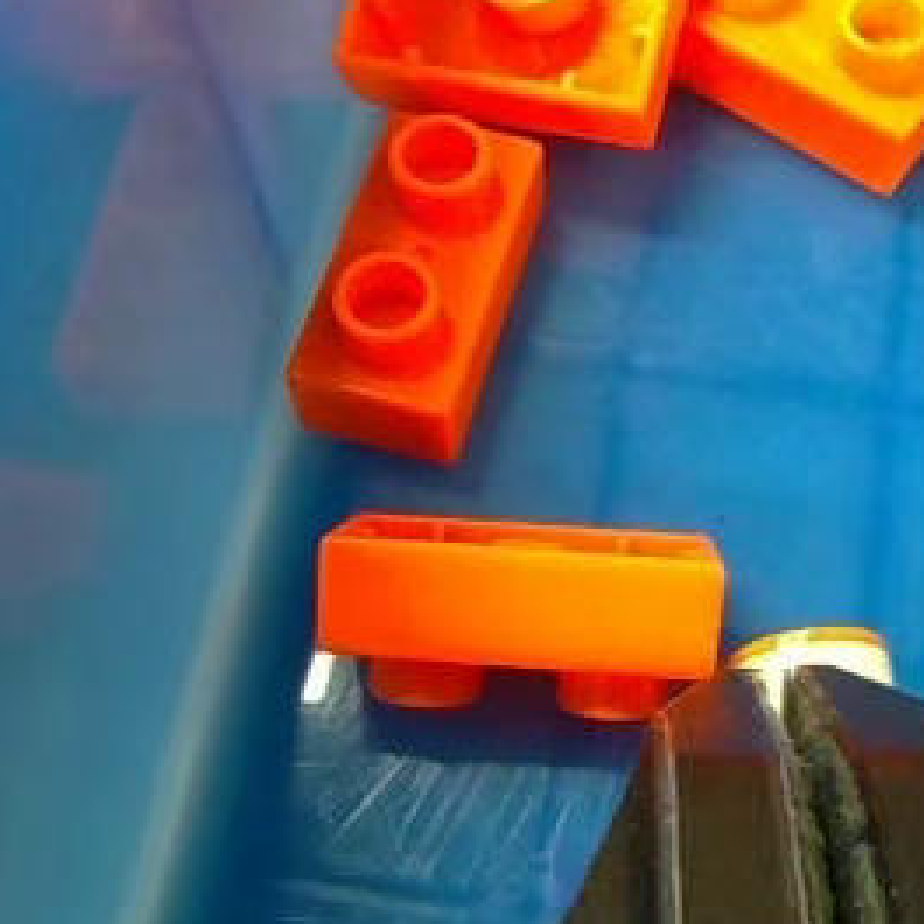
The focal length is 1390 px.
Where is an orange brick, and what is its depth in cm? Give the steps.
Position in the image: (519, 603)
Edges: (315, 605), (721, 632)
Size in pixels = √((721 − 315)² + (632 − 605)²) = 407 px
Actual size ≈ 3.5 cm
Depth = focal length × actual size ÷ size in pixels = 1390 × 3.5 ÷ 407 = 12.0 cm
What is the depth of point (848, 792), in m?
0.076
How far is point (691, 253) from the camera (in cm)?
14.6
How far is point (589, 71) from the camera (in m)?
0.139
